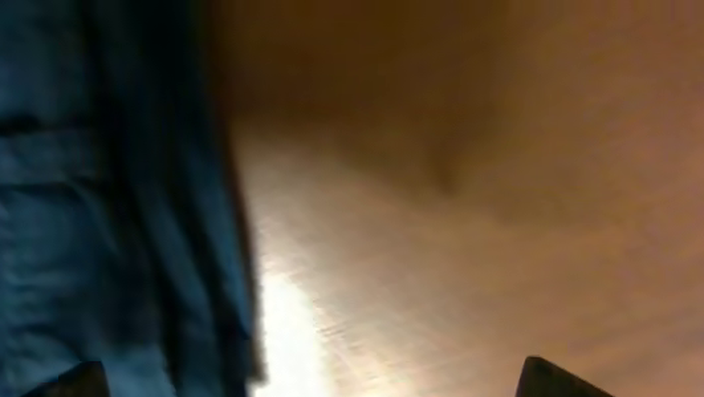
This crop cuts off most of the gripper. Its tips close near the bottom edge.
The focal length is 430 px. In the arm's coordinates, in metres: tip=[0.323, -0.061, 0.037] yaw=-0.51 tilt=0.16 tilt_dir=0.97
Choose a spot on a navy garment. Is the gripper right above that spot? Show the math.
Navy garment: at (66, 259)
Going straight down, the gripper lands at: (307, 301)
Error right in the picture ~ -0.064 m
Error up in the picture ~ 0.023 m
Picture right, in the arm's axes = (cos(yaw), sin(yaw)) = (cos(-0.51), sin(-0.51)) = (0.873, -0.488)
Picture up, in the arm's axes = (-sin(yaw), cos(yaw)) = (0.488, 0.873)
Move = error right * picture right + error up * picture up = -0.064 * (0.873, -0.488) + 0.023 * (0.488, 0.873) = (-0.045, 0.051) m
Target = tip + move = (0.323, -0.061) + (-0.045, 0.051) = (0.278, -0.010) m
Length of the move = sqrt((-0.045)**2 + 0.051**2) = 0.068 m
Lined up (within 0.02 m)? 0.068 >= 0.02, so no
